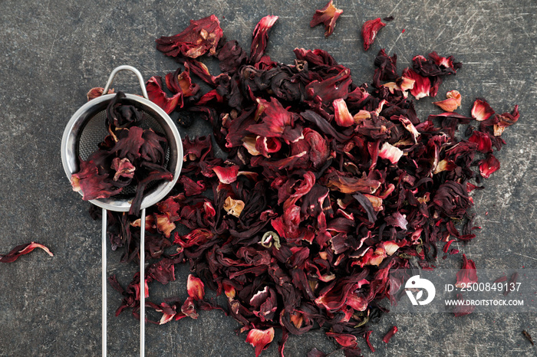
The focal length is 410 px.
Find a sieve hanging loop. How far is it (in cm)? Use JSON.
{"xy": [131, 70], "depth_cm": 24.2}
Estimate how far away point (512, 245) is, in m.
0.267
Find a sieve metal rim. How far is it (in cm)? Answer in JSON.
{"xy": [74, 160], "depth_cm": 22.5}
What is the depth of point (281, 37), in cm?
26.4
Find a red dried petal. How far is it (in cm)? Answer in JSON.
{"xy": [193, 39], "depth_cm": 25.6}
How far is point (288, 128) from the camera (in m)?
0.224
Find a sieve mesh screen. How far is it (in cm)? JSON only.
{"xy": [101, 132], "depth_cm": 23.9}
